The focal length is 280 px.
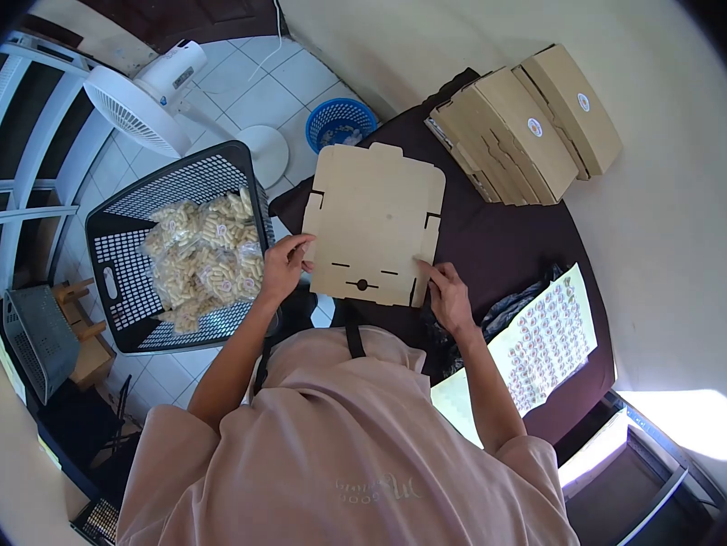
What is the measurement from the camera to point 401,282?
0.55 meters

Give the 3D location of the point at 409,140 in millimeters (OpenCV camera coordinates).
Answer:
(91, -258, 497)

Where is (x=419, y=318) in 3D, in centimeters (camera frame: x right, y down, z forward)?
(11.1, 8.9, 54.4)

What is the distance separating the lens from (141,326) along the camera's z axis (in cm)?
64.8

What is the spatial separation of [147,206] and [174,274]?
229 mm

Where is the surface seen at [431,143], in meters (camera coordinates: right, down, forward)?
(0.137, -0.259, 0.505)

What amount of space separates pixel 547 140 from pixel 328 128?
3.396 ft

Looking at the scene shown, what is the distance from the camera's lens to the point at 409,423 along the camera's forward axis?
0.815 feet

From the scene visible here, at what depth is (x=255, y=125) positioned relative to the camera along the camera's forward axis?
1172 mm

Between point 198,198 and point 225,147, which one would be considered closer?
point 225,147

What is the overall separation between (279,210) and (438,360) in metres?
0.44

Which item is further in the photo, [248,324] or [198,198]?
[198,198]

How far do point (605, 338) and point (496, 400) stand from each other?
63.2 centimetres

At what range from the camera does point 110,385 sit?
1343 millimetres

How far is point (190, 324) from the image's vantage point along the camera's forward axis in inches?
25.40

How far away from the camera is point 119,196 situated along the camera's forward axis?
50.0 cm

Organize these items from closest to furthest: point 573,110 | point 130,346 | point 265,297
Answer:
point 573,110
point 265,297
point 130,346

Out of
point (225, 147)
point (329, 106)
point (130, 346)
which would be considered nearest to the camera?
point (225, 147)

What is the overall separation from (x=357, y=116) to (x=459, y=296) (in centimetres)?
91.7

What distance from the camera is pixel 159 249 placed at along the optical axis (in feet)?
2.26

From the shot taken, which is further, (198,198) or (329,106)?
(329,106)

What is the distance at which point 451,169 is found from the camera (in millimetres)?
519

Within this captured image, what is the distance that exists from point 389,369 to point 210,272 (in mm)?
572
